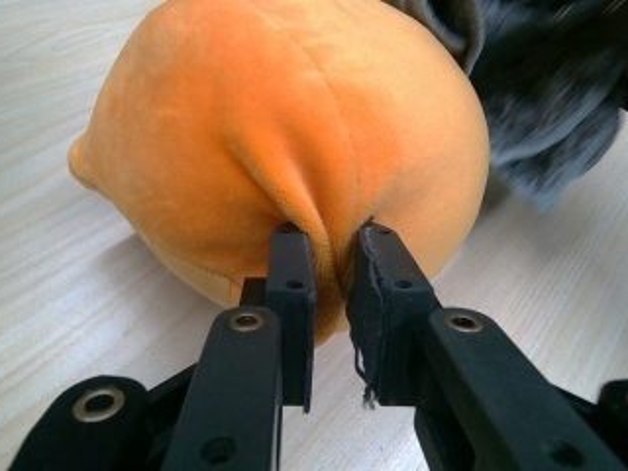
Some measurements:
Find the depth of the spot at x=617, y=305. That's 23.2 centimetres.
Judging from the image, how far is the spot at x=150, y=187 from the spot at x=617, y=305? That's roughly 24.4 centimetres.
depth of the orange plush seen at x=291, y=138 I'd estimate 9.1 centimetres.
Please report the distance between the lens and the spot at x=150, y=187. It's roughly 10.0 centimetres from the lens.
